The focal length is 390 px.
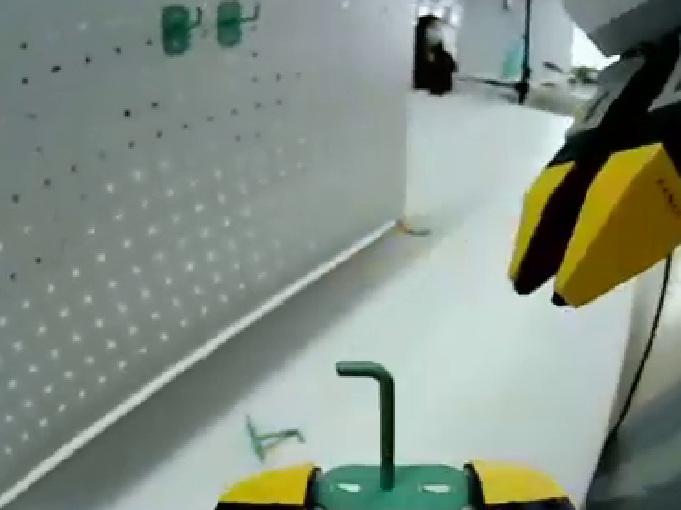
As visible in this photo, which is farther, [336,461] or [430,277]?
[430,277]

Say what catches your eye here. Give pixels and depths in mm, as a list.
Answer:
- white table (491, 349): 378 mm
- green hook assembly (382, 479): 92 mm

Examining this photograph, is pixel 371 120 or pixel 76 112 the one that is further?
pixel 371 120

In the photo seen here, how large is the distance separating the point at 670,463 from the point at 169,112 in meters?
0.498

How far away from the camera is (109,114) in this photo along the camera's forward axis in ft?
0.811

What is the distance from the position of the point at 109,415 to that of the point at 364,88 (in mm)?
467

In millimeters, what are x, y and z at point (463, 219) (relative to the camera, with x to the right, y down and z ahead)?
(205, -62, 631)

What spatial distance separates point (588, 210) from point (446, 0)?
5031 mm

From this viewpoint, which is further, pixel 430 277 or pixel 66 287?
pixel 430 277

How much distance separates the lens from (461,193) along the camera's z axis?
0.730 meters

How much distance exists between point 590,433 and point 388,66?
1.595ft

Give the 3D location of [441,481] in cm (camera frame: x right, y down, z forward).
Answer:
(2.6, 6.1, 9.0)

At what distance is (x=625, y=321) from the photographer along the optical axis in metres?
0.388

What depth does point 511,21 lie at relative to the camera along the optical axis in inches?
158.81

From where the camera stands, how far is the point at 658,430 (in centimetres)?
22.0

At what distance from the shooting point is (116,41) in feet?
0.743

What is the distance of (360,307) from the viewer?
450 millimetres

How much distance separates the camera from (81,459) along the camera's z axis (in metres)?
0.276
